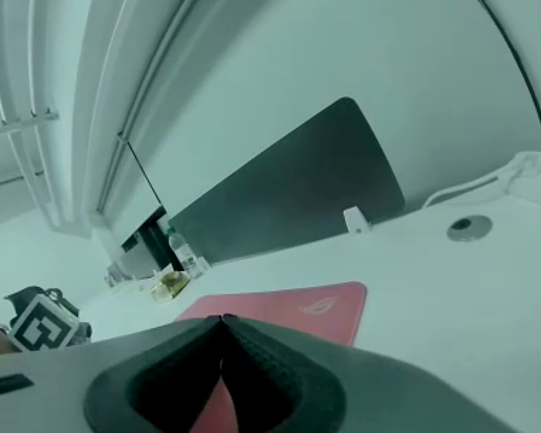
How much farther away does the point at (95, 233) sit than the point at (247, 256)? A rough figure will do. Say it as you would aloud. Answer: Sixty-three inches
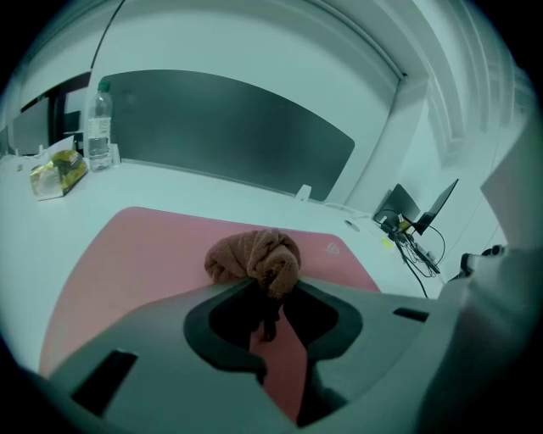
How much farther away does the point at (293, 175) sit than the point at (283, 332)? A rough figure will do. Say it as you would aloud. Answer: Ten inches
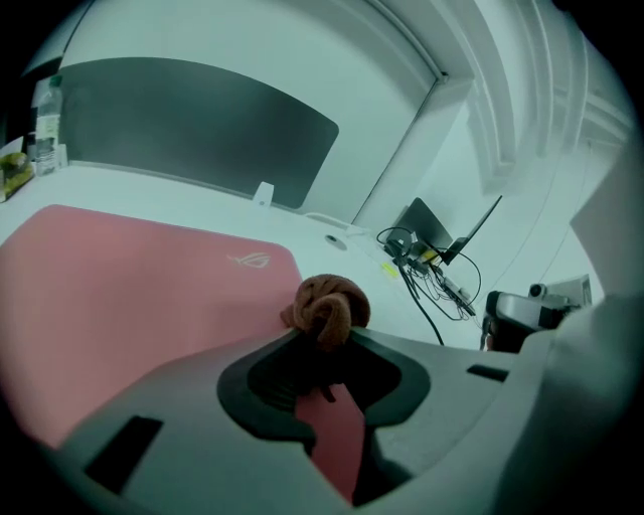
How much farther away does the point at (268, 120) sit than the point at (285, 292)? A rough figure will do. Say it as you would aloud. Answer: Two inches
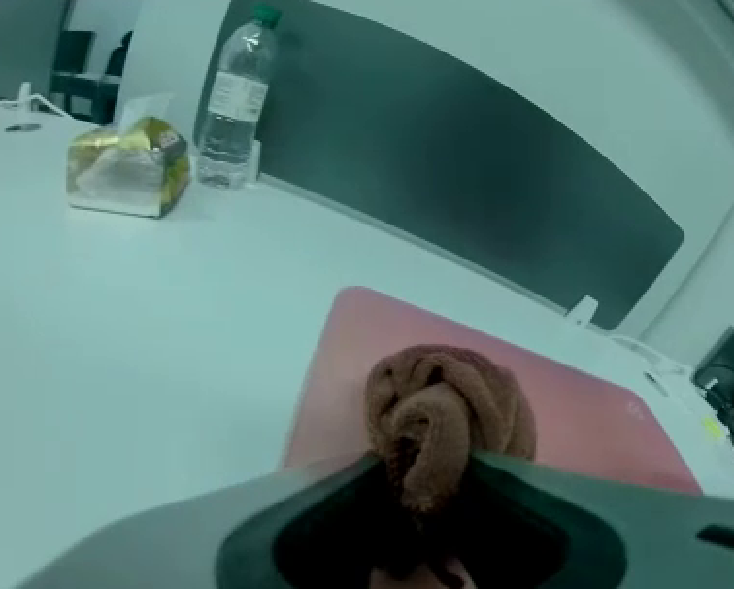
How much farther away does the point at (490, 51) sit than the point at (282, 521)? A rough figure will do. Say it as you would aloud. Answer: Seventeen inches
